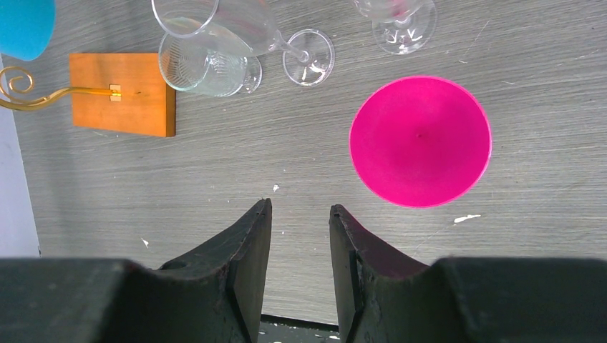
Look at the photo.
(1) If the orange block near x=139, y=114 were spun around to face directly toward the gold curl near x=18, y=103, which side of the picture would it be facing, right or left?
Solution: left
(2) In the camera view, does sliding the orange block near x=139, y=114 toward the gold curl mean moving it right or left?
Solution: left
